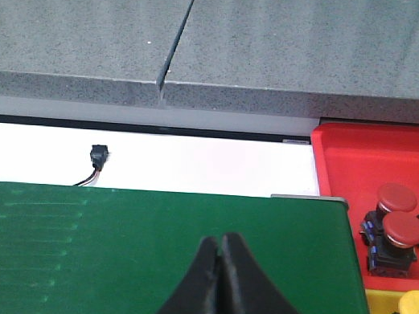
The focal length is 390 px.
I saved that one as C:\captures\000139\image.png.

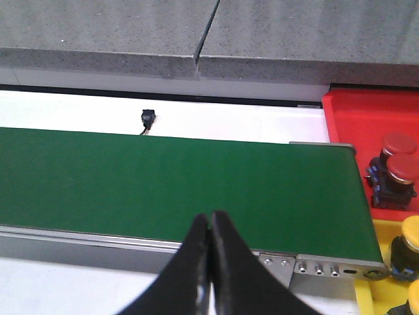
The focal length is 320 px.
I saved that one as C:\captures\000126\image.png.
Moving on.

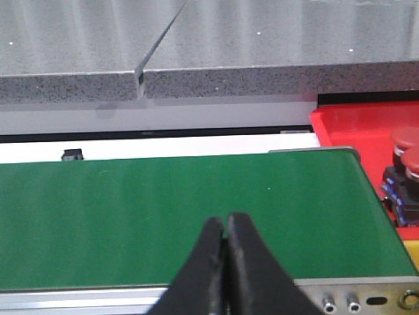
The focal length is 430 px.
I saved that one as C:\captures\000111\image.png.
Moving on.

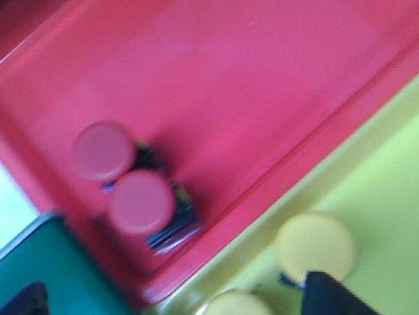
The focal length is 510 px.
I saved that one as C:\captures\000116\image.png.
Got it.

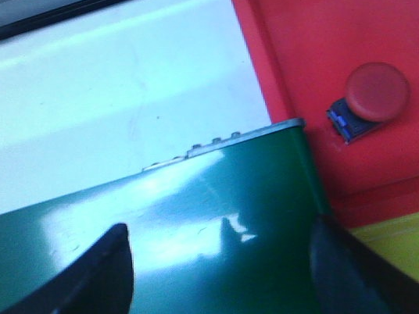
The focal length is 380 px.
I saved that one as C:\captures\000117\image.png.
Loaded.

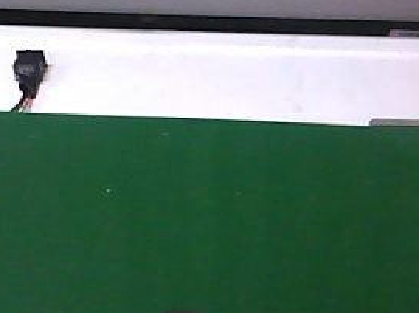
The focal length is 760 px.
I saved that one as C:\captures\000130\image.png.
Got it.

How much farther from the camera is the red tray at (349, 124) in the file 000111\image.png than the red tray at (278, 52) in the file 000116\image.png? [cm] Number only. 17.0
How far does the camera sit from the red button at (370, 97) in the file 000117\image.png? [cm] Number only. 23.3
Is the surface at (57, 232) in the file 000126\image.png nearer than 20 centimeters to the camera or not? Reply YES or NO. NO.
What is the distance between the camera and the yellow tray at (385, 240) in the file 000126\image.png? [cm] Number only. 36.7
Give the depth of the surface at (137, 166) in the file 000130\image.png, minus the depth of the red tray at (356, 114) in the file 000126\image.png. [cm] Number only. -15.4
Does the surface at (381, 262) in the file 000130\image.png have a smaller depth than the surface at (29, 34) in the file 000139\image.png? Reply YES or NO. YES.
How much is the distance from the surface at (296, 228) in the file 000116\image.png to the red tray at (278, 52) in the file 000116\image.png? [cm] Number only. 15.6
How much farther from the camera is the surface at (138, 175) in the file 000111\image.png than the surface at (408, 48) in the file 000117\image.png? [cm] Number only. 5.5
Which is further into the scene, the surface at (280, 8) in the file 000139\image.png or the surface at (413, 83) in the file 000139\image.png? surface at (280, 8) in the file 000139\image.png
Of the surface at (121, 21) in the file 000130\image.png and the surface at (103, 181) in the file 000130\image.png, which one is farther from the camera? surface at (121, 21) in the file 000130\image.png
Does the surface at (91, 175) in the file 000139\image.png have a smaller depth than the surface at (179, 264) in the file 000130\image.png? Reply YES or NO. NO.
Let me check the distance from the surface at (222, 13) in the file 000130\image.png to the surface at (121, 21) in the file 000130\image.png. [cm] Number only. 7.9
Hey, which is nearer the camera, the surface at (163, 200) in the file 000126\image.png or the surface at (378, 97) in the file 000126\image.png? surface at (163, 200) in the file 000126\image.png
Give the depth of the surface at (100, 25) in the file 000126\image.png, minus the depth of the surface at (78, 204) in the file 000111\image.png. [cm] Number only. 28.7
